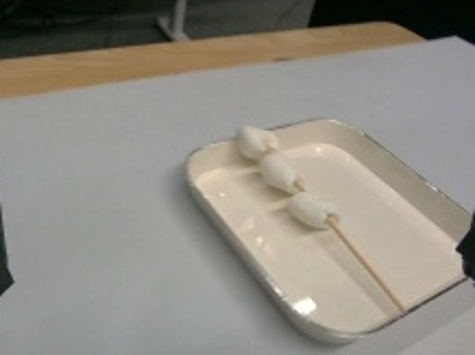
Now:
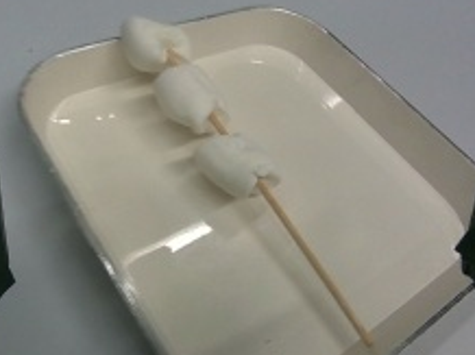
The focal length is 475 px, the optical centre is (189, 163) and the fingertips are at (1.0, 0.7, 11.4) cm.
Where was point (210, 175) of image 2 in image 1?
[297, 215]
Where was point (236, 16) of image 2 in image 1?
[305, 125]
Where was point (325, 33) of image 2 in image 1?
[363, 135]
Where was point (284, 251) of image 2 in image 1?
[346, 261]
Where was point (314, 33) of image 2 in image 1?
[355, 135]
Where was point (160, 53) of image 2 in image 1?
[262, 146]
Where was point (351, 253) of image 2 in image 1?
[389, 264]
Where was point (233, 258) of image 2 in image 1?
[314, 263]
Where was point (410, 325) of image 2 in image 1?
[426, 297]
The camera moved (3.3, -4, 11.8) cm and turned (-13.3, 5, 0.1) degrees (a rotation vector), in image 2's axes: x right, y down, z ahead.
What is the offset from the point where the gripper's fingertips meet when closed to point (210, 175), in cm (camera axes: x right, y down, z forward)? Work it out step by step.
Same point in image 1: (297, 215)
Lens distortion: small
Corrected for the turn = (297, 215) rotated by (13.3, -5, -0.1) degrees = (254, 104)
Disparity in y = 104 - 175 = -71 px
Pixels from centre = 104 - 163 = -59 px
Depth = (focal length · move down - pixels from centre · move ahead) / disparity = (475 · (-4) - (-59) · 11.8) / (-71) = (-1900 - (-696.2)) / (-71) = -1203.8 / (-71) = 17.0 cm
Right of the camera = (x - centre x) · depth / focal length = (210 - 189) · 17.0 / 475 = 0.8 cm
Down from the camera = (y - centre y) · depth / focal length = (175 - 163) · 17.0 / 475 = 0.4 cm
Offset = (right, down, depth) - fingertips = (0.8, 0.4, 17.0) - (1.0, 0.7, 11.4) = (-0.2, -0.3, 5.6) cm
Between the fingers? no
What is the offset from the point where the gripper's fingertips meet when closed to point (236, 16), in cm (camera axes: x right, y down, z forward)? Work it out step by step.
Same point in image 1: (305, 125)
Lens distortion: small
Corrected for the turn = (305, 125) rotated by (13.3, -5, -0.1) degrees = (266, 11)
Disparity in x = 266 - 236 = 30 px
Pixels from centre = 266 - 189 = 77 px
Depth = (focal length · move right - pixels from centre · move ahead) / disparity = (475 · 3.3 - 77 · 11.8) / 30 = (1567.5 - 908.6) / 30 = 658.9 / 30 = 22.0 cm
Right of the camera = (x - centre x) · depth / focal length = (236 - 189) · 22.0 / 475 = 2.2 cm
Down from the camera = (y - centre y) · depth / focal length = (16 - 163) · 22.0 / 475 = -6.8 cm
Offset = (right, down, depth) - fingertips = (2.2, -6.8, 22.0) - (1.0, 0.7, 11.4) = (1.2, -7.5, 10.6) cm
Between the fingers? no
